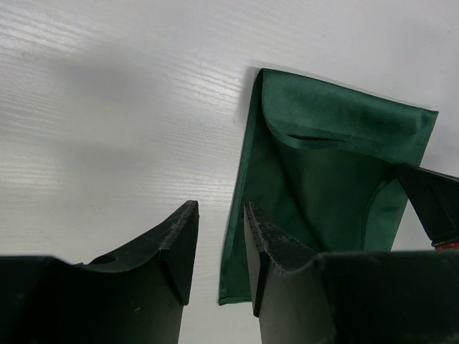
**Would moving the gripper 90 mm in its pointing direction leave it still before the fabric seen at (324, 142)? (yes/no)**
Yes

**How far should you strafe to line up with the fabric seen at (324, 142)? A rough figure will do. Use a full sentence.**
For the fingers to line up with the fabric seen at (324, 142), the hand should shift 102 mm to the right.

